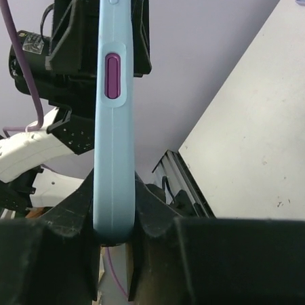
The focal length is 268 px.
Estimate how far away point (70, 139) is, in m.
0.354
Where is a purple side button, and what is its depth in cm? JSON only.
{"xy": [113, 74], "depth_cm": 9.3}
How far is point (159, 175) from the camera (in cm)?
80.7
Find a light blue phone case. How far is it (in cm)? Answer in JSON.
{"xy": [112, 135], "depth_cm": 8.7}
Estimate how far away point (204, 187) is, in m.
0.585
